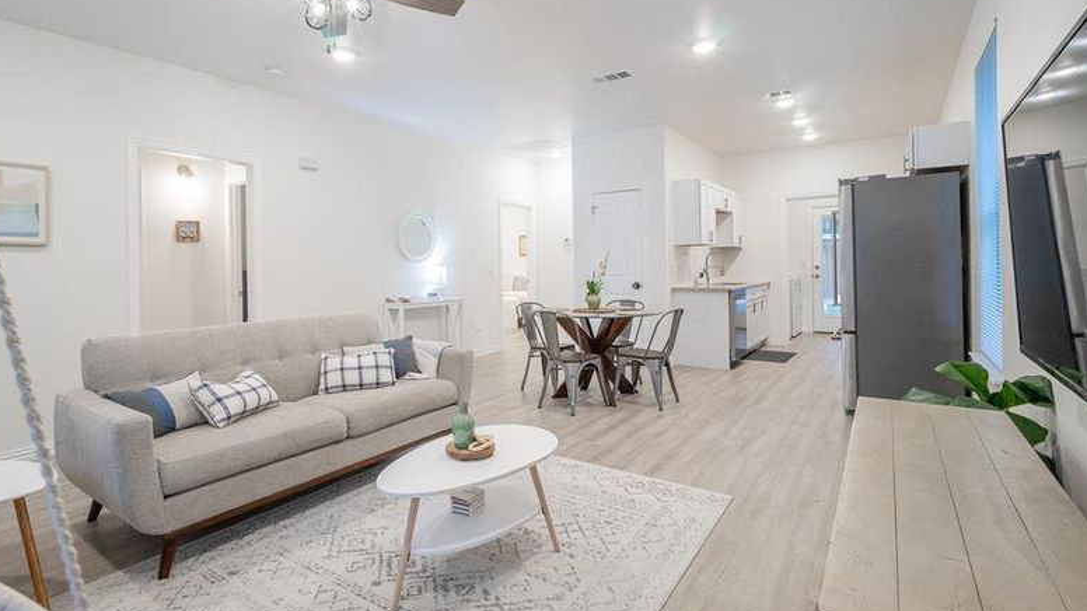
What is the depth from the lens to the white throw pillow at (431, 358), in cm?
357.4
